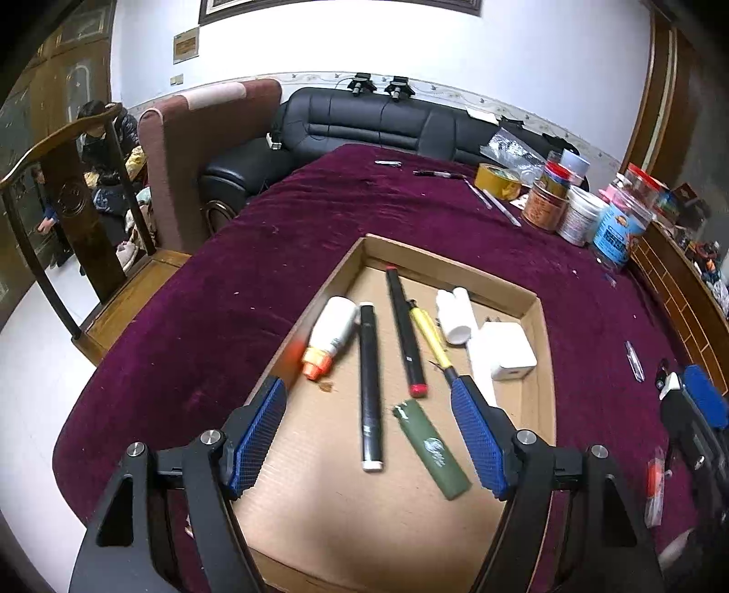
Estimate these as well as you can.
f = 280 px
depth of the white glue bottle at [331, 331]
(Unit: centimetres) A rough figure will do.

21 cm.

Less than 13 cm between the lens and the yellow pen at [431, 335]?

No.

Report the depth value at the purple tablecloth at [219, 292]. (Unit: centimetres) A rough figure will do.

25 cm.

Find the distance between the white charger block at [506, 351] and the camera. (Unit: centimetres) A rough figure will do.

22 cm.

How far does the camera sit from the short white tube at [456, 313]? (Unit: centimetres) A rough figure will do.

24 cm.

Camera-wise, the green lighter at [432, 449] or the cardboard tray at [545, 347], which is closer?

The green lighter.

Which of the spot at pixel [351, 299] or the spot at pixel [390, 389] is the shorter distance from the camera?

The spot at pixel [390, 389].

